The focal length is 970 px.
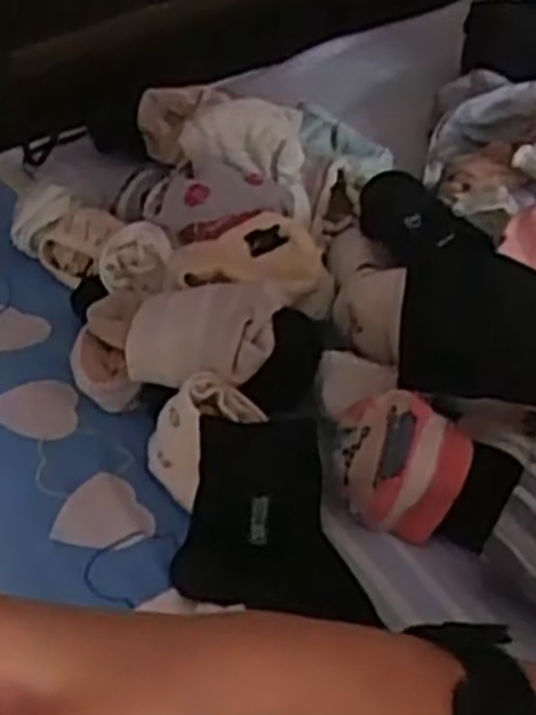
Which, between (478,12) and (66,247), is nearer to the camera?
(66,247)

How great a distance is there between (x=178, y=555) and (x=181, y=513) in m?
0.03

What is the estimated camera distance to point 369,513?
57.3 centimetres

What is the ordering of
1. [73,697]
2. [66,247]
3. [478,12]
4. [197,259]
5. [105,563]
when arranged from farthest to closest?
[478,12], [66,247], [197,259], [105,563], [73,697]

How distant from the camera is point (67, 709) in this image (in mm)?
228

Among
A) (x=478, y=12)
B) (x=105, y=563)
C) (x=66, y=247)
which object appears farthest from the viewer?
(x=478, y=12)

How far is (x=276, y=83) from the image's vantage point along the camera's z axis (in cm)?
102.3

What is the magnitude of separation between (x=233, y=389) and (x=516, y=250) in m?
0.23

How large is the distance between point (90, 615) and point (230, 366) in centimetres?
31.2

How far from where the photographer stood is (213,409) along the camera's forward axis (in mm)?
568

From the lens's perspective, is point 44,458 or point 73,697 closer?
point 73,697

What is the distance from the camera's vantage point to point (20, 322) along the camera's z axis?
70.2 centimetres

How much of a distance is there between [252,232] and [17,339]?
7.50 inches

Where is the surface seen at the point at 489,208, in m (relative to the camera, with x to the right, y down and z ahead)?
(0.154, -0.106, 0.712)

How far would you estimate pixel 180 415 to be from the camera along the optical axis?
1.866 ft

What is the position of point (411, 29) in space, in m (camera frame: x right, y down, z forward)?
(0.147, -0.341, 1.039)

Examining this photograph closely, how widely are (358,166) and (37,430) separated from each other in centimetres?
33.3

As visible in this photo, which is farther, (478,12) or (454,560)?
(478,12)

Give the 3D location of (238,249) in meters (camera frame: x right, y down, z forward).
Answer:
(-0.020, -0.070, 0.634)

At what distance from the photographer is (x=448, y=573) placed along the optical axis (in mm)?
579

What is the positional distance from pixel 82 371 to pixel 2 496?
0.310 ft

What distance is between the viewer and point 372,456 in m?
0.56

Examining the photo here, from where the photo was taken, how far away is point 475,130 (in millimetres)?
828
